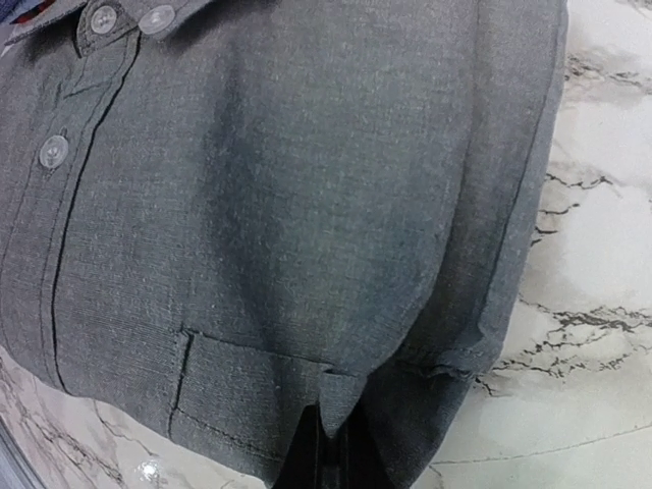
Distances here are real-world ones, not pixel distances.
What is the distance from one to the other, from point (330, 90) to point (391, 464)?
0.120 meters

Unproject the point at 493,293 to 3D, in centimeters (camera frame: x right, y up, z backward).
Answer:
(5.5, -1.6, -10.0)

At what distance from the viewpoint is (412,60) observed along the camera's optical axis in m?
0.094

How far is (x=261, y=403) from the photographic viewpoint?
0.095m

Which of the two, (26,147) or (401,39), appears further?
(26,147)

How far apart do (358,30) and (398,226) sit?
0.203 ft

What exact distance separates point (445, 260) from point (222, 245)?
66mm

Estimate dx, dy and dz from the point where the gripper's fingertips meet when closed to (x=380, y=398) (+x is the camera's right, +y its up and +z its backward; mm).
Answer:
(18, 4, -6)

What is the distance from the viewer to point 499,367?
0.103 metres

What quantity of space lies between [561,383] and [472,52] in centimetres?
11.4

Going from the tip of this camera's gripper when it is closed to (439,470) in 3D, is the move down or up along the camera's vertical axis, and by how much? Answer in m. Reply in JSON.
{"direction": "down", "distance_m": 0.032}

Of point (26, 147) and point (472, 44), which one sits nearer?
point (472, 44)

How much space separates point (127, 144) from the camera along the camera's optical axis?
0.334 feet

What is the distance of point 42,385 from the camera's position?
197 millimetres

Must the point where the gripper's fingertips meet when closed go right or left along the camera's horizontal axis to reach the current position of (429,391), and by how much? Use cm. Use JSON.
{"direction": "right", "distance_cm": 3.4}

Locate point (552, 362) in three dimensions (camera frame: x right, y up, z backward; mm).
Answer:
(80, -41, -97)

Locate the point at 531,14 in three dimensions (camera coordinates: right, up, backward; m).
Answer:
(0.082, 0.087, -0.098)

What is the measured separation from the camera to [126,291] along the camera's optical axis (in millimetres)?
99

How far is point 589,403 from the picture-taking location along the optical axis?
89 mm

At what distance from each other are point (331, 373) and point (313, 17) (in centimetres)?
10.8

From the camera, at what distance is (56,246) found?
4.06 inches

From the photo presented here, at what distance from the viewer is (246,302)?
0.325 feet

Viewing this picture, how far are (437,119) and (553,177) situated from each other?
49 millimetres

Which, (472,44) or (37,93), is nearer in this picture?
(472,44)

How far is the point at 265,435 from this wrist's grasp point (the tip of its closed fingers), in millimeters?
18
